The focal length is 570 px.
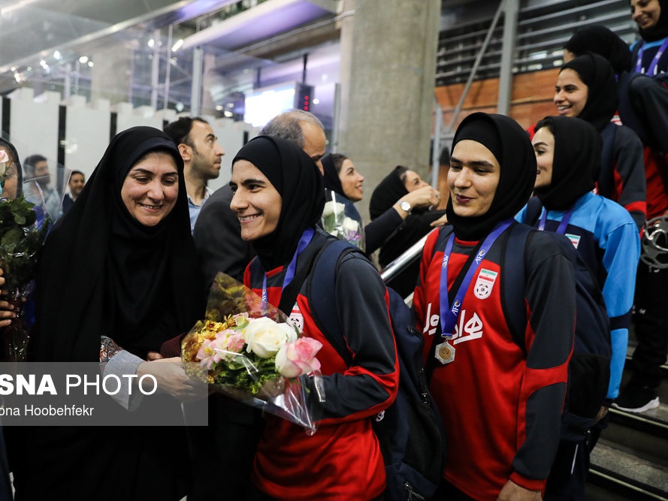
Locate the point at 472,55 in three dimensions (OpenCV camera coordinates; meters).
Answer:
(2.41, -3.40, 10.09)

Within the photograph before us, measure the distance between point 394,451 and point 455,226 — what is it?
74 centimetres

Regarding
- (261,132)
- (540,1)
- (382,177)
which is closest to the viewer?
(261,132)

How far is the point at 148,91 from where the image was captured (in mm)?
7472

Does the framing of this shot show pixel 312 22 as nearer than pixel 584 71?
No

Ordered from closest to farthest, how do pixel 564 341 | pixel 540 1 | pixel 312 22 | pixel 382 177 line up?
pixel 564 341 < pixel 382 177 < pixel 540 1 < pixel 312 22

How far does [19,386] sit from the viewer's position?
5.71ft

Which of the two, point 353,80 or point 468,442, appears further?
point 353,80

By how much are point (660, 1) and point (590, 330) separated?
2696mm

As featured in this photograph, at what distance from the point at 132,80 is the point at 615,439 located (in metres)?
6.80

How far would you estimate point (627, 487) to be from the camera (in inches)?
107

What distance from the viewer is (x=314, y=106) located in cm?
831

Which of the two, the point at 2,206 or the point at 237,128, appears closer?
the point at 2,206

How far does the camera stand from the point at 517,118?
9.36m

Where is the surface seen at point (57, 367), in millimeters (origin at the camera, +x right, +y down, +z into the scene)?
(-813, 345, 1671)

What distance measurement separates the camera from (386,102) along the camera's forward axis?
22.4 feet

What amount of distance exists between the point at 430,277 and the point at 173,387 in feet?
2.97

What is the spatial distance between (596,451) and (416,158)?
14.8ft

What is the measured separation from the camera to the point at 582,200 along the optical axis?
2286 mm

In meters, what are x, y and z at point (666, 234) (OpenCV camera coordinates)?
(1.82, -0.09, 3.18)

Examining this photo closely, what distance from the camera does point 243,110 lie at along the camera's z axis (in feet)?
26.5

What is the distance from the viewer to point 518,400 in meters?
1.72

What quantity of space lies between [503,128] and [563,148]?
1.96ft
